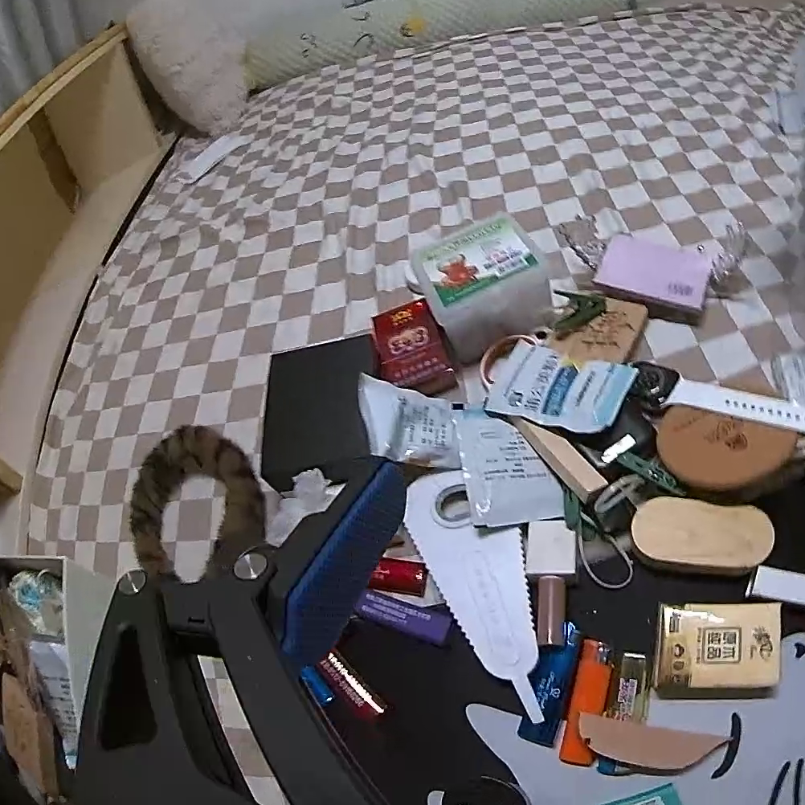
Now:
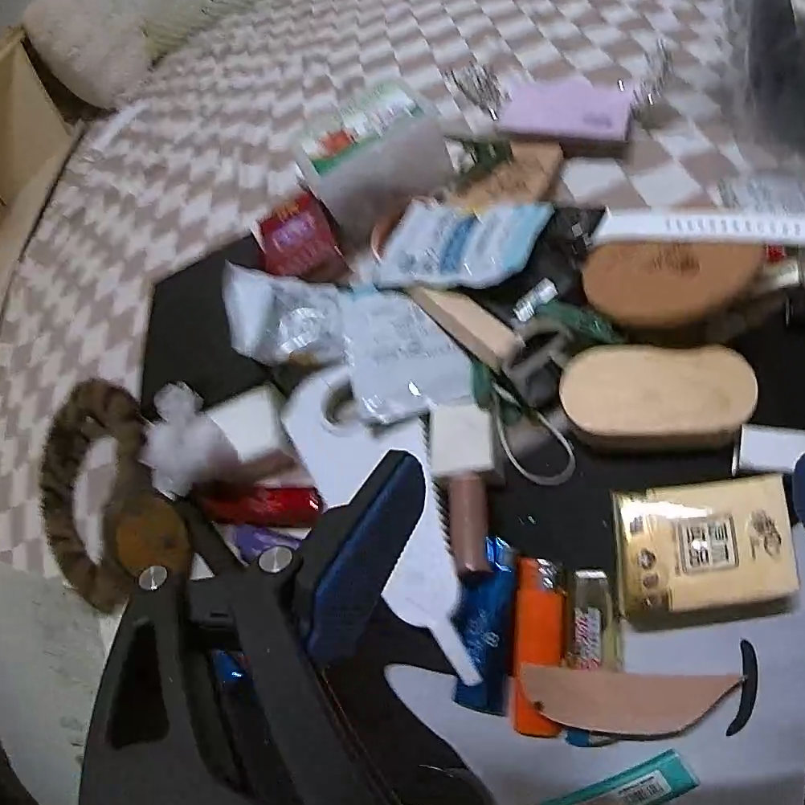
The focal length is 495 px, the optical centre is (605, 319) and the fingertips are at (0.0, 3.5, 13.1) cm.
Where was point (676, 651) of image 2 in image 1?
[686, 715]
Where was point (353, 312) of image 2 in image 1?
[465, 429]
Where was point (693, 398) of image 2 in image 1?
[726, 541]
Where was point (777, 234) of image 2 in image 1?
out of view
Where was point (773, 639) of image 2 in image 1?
[754, 716]
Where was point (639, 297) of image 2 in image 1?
[698, 464]
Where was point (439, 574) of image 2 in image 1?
[523, 643]
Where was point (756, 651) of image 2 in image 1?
[742, 722]
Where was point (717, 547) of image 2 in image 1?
[727, 648]
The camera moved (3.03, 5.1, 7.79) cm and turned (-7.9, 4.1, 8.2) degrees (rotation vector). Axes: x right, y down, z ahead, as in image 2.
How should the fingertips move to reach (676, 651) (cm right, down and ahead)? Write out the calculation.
In image 1: (686, 715)
Lens distortion: too large to triangulate
Estimated depth ≈ 17.4 cm
Right of the camera ≈ 3.0 cm
Down from the camera ≈ 14.1 cm
From the fingertips = (right, down, depth) − fingertips = (3.0, 14.1, 17.4) − (0.0, 3.5, 13.1) = (3.0, 10.6, 4.3) cm
Between the fingers? no
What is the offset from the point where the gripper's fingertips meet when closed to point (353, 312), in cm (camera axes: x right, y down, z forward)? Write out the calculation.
In image 1: (465, 429)
Lens distortion: too large to triangulate
Estimated depth ≈ 25.6 cm
Right of the camera ≈ -14.3 cm
Down from the camera ≈ -0.4 cm
From the fingertips = (right, down, depth) − fingertips = (-14.3, -0.4, 25.6) − (0.0, 3.5, 13.1) = (-14.3, -3.9, 12.5) cm
Between the fingers? no
